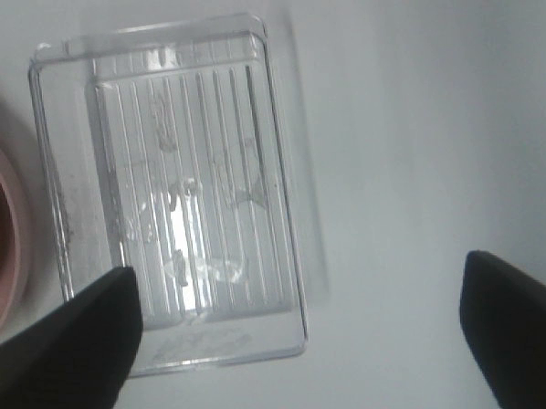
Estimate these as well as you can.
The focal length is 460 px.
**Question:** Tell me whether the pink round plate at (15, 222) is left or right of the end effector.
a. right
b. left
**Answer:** b. left

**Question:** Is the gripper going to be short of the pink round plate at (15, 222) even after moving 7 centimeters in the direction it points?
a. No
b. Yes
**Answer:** b. Yes

